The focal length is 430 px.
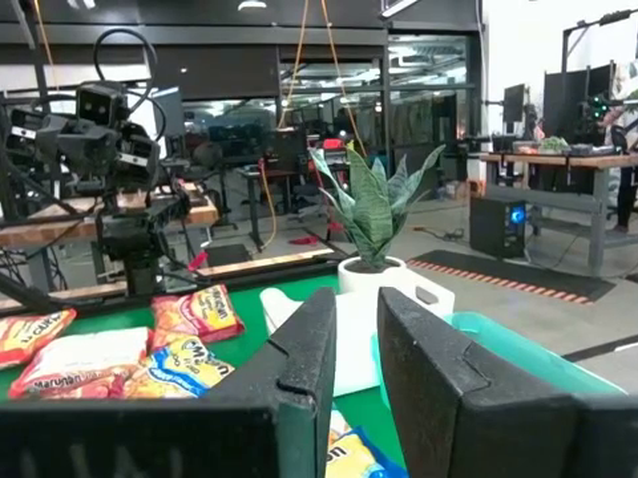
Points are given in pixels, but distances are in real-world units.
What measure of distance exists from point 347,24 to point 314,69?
671mm

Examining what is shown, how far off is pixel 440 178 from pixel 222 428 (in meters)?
6.415

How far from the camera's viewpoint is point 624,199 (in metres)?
3.499

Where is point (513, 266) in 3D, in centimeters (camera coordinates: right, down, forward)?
(164.0, 23.1, 363.2)

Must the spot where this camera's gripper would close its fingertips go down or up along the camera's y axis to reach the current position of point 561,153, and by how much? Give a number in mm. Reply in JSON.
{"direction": "up", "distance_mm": 676}

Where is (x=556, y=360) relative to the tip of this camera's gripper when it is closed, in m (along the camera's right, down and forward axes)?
(0.192, 0.086, 0.259)

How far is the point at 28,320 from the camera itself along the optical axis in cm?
60.1

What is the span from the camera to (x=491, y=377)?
6.2 cm

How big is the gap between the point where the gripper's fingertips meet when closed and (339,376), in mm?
351

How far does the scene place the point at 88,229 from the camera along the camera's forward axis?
174.3 centimetres

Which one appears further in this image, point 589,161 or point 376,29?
point 376,29

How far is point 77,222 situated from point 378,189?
1619 mm

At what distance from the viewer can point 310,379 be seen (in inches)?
2.53

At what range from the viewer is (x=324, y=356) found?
0.076m

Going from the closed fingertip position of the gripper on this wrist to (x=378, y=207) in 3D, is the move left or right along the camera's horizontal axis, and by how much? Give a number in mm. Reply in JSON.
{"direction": "right", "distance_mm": 64}

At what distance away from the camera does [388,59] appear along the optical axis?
209.42 inches

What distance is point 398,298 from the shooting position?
9.8 centimetres

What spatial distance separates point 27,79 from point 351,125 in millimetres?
3465

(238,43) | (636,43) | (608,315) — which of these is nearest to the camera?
(608,315)

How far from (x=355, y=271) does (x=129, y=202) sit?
1.283ft

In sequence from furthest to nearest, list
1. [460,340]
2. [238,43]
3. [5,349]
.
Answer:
[238,43]
[5,349]
[460,340]

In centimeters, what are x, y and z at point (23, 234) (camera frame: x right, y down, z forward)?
(-117.5, -1.8, 172.3)

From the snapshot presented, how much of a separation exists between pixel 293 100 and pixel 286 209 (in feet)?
4.285

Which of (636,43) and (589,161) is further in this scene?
(636,43)

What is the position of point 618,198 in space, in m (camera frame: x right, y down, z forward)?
(2.481, -0.335, 3.539)

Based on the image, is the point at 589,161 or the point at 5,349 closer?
the point at 5,349

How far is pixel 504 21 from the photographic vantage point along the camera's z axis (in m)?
5.099
